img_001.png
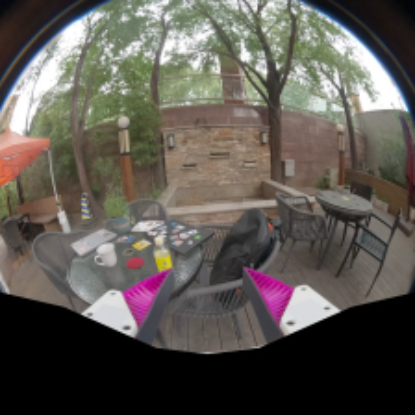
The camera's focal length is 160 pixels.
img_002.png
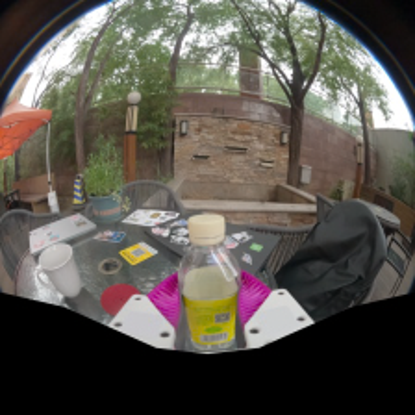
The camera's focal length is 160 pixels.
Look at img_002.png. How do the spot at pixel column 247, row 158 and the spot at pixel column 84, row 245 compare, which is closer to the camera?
the spot at pixel column 84, row 245

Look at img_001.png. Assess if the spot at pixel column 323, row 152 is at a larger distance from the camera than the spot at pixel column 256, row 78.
yep

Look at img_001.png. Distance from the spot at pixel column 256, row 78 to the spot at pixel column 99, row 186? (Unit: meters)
4.5 m

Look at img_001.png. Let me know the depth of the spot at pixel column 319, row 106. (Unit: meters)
3.3 m

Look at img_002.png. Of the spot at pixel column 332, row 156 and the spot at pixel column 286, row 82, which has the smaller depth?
the spot at pixel column 286, row 82

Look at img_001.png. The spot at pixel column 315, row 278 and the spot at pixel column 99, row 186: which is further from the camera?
the spot at pixel column 99, row 186

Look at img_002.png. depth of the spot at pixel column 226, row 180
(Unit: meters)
3.3 m

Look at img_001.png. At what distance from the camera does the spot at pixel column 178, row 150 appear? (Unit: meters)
3.4 m

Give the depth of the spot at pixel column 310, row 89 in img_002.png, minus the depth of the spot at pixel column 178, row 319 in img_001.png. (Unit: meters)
1.5 m

